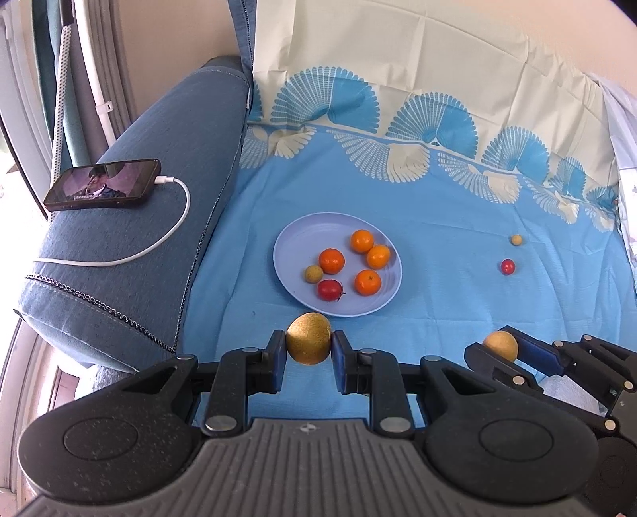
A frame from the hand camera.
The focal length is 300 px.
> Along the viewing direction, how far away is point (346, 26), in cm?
~49.9 centimeters.
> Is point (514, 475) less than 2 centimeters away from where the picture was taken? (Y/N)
N.
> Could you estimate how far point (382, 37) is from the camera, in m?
~0.512 meters.
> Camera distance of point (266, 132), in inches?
~25.1 inches.
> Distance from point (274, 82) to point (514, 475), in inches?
~27.8 inches.
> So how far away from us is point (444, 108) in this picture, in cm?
~61.9 centimeters.
